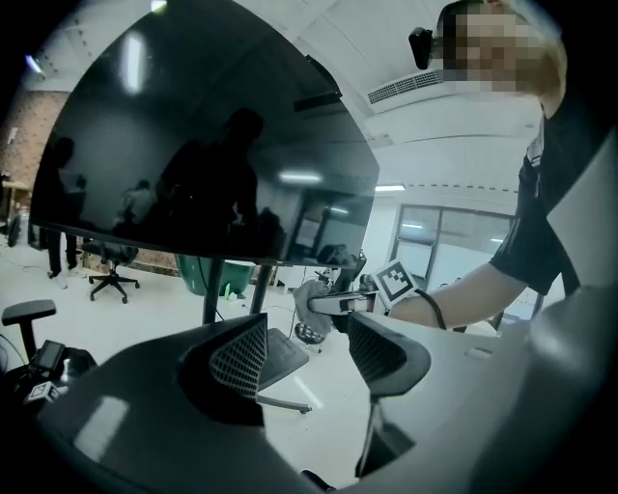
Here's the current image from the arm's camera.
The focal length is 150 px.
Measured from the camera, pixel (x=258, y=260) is 38.4 centimetres away.
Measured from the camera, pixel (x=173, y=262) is 177.0 centimetres away.
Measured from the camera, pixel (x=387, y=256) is 325.3 centimetres away.
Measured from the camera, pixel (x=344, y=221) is 67.2 centimetres away.
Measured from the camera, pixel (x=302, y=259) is 51.6 centimetres away.
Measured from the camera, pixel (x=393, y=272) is 22.5 centimetres away.
